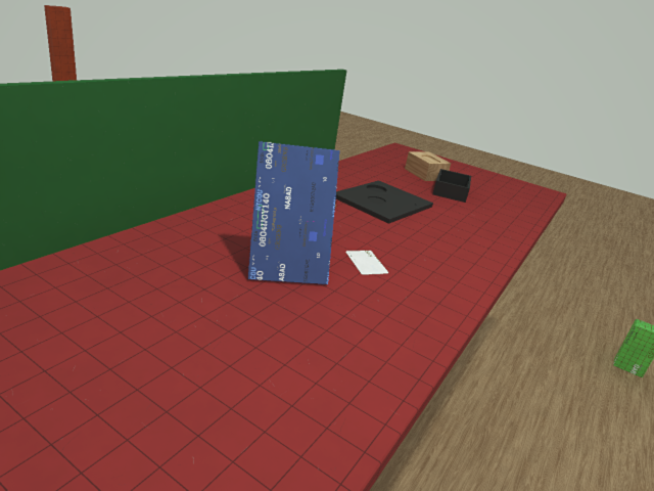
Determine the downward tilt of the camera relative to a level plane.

27 deg

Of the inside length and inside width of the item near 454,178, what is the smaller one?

79 mm

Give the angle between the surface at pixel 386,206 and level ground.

3 deg

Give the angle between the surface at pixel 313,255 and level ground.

66 deg

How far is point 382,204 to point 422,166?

322 mm

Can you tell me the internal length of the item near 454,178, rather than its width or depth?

115 mm

